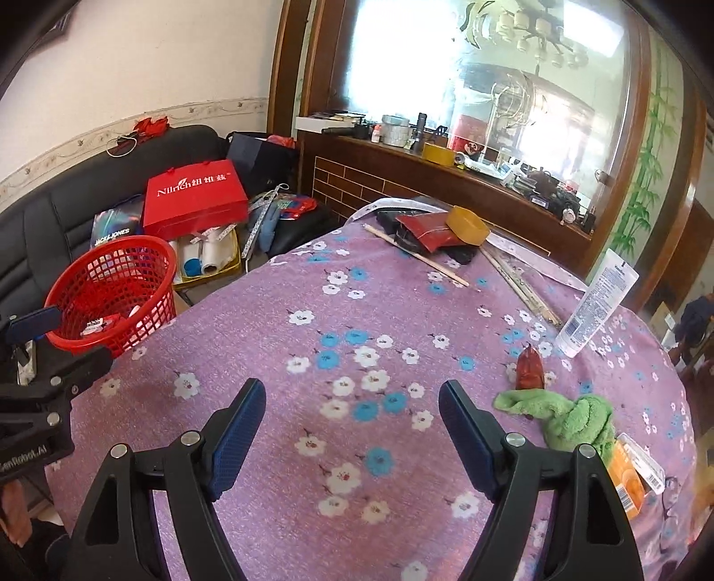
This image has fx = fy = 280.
nearer to lens (pixel (381, 420) / pixel (451, 306)): Pixel (381, 420)
Euclidean distance the purple flowered cloth near (357, 313) to pixel (321, 169): 96cm
pixel (400, 258)–pixel (451, 306) distance: 11cm
pixel (561, 400) → pixel (519, 382) length: 5cm
depth of pixel (478, 251): 48cm
